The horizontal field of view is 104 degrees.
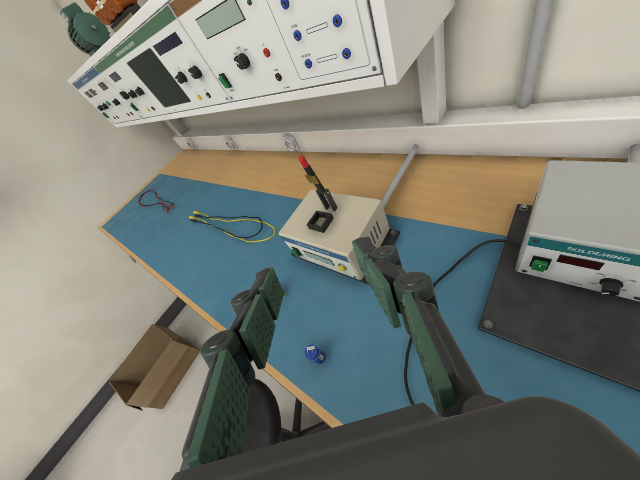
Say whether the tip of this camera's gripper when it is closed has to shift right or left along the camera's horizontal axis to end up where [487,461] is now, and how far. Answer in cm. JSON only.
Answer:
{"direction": "right", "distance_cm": 2.3}

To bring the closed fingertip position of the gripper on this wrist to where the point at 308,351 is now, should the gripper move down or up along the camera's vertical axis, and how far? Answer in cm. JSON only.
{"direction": "down", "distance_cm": 17.8}

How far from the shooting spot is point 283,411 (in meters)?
1.263

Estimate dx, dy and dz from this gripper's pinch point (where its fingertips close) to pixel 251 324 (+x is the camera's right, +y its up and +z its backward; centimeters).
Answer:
(-3.2, -1.5, 4.5)

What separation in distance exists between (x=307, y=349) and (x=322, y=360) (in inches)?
1.52

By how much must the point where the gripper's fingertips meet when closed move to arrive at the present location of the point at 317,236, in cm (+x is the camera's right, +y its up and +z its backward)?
(-0.4, 3.4, -36.5)

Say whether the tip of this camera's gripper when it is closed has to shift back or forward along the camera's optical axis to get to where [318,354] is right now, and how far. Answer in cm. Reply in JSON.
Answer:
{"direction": "forward", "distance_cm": 29.2}

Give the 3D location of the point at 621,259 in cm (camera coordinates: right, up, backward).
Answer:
(37.6, -2.4, -31.3)

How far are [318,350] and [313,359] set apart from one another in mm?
18

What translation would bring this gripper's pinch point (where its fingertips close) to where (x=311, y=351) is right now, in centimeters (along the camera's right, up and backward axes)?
(-1.4, -17.7, -29.2)

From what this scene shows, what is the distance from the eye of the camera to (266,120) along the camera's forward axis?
107.6 centimetres

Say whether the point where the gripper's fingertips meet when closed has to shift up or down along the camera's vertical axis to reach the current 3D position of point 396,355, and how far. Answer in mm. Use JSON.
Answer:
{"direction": "down", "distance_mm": 175}

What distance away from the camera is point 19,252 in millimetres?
1286

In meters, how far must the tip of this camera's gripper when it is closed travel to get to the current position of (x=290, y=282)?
0.475

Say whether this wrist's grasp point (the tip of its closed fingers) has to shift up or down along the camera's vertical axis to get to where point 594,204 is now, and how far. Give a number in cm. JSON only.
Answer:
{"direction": "up", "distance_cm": 7.6}

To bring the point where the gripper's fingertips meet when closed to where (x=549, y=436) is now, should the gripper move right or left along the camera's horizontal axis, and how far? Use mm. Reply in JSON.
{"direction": "right", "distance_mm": 31}

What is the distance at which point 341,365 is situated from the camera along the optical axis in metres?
0.465

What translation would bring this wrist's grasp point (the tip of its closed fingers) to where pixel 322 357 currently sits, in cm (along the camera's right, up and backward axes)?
(0.6, -19.4, -30.5)

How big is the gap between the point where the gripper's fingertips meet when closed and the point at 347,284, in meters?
0.406
